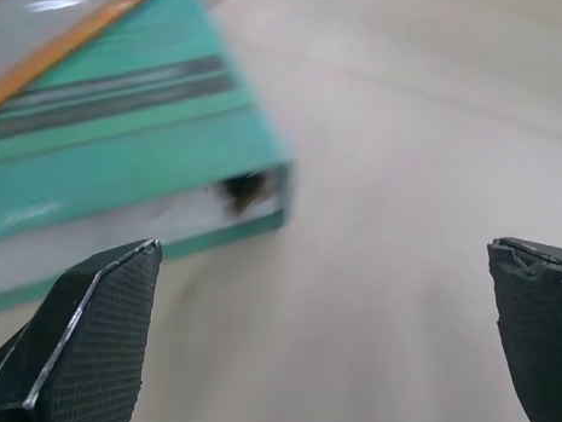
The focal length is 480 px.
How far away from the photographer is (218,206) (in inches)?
5.21

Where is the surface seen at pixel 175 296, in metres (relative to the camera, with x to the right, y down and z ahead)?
(-0.029, 0.024, 0.130)

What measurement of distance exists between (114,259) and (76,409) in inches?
1.04

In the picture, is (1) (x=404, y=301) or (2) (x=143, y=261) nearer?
(2) (x=143, y=261)

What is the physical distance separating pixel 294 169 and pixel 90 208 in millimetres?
69

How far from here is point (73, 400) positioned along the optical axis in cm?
6.2

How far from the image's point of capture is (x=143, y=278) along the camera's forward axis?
9.1cm

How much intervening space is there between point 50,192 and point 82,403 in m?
0.070

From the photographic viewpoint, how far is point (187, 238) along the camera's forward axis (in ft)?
0.450

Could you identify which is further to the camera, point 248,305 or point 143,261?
point 248,305

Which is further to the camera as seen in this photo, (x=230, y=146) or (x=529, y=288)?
(x=230, y=146)

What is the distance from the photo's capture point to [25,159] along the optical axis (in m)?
0.126

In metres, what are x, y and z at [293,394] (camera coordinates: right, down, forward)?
(0.003, 0.043, 0.111)

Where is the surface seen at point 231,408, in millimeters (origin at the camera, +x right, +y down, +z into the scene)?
(-11, 45, 107)

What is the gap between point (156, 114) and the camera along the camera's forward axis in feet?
0.459

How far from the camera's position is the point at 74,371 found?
6.2 cm

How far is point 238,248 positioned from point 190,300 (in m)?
0.022

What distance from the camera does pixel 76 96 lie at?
14.4 cm

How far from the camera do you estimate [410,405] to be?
0.350 feet

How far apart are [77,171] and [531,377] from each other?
11.3 cm

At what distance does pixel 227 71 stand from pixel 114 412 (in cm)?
11.3
